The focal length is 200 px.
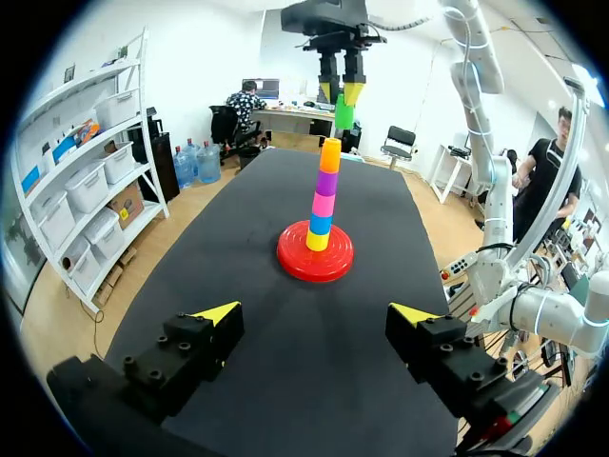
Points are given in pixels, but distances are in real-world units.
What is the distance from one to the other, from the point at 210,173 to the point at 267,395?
206.9 cm

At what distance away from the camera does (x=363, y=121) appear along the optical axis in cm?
256.3

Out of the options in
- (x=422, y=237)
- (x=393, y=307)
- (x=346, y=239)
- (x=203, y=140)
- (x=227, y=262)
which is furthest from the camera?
(x=203, y=140)

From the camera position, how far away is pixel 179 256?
38.8cm

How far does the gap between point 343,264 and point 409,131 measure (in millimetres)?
2348

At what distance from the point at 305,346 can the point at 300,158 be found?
31.57 inches

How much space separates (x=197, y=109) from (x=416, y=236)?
2586 mm

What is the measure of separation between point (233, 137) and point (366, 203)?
6.791 ft

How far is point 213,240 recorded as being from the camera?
44.3cm

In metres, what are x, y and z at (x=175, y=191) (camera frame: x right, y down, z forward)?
(-1.370, -0.404, 1.611)

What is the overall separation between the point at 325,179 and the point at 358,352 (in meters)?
0.30

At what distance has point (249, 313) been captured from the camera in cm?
32.5

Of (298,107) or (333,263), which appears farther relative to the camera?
(298,107)

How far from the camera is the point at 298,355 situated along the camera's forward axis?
0.922 feet

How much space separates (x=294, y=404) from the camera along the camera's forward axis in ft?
0.71

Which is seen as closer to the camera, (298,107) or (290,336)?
(290,336)

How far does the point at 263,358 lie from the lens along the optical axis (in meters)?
0.27

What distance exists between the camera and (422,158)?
2.65 m

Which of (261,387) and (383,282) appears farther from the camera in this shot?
(383,282)

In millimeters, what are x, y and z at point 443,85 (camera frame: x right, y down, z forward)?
(1899, -2159, 1859)

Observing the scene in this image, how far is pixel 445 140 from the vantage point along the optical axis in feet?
7.70

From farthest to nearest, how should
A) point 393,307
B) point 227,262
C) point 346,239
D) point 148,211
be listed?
point 148,211 → point 346,239 → point 227,262 → point 393,307

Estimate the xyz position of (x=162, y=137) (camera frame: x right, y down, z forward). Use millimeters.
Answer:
(-1302, -816, 1205)
